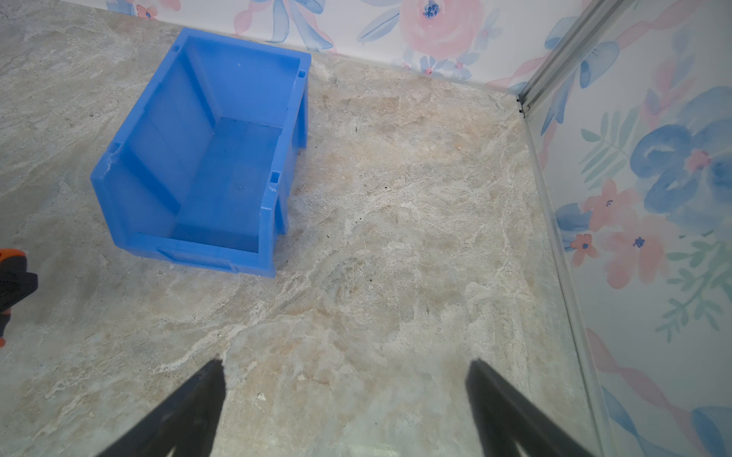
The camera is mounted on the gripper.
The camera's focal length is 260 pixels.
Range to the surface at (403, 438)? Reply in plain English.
Looking through the camera, the surface at (403, 438) is about 26.3 centimeters away.

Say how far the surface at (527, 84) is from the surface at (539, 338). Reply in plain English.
The distance of the surface at (527, 84) from the surface at (539, 338) is about 47.9 centimeters.

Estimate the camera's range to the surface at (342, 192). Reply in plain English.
Relative to the camera, the surface at (342, 192) sits at a depth of 37.2 centimeters.

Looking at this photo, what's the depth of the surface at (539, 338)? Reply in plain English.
The surface at (539, 338) is at a depth of 32.2 centimeters.

